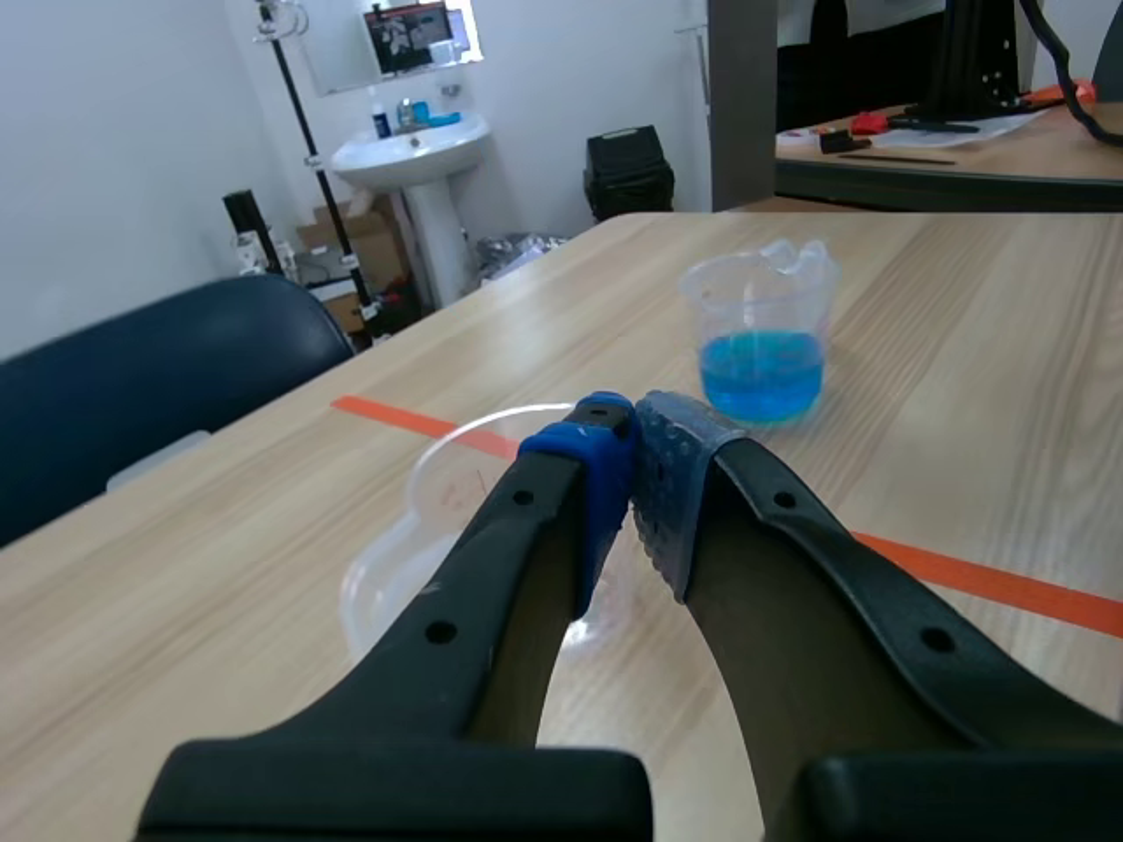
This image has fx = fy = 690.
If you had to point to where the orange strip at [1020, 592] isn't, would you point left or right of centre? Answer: left
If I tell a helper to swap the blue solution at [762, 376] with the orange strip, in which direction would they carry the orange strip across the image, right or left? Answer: left
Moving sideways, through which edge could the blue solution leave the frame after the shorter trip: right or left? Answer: right
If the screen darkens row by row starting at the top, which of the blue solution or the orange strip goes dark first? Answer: the blue solution
